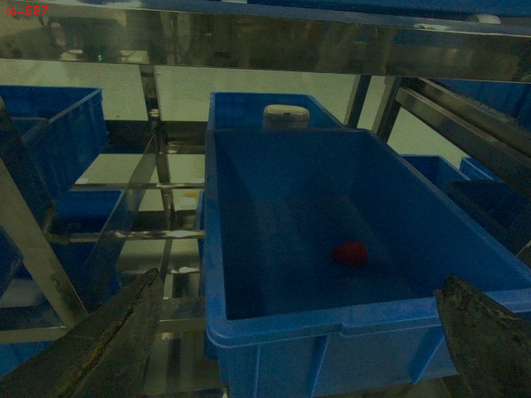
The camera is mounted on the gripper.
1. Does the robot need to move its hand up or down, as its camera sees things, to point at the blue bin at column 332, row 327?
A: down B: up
A: down
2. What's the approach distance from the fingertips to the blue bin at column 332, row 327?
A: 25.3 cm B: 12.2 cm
B: 12.2 cm
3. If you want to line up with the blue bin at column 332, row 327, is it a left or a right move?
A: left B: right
B: right
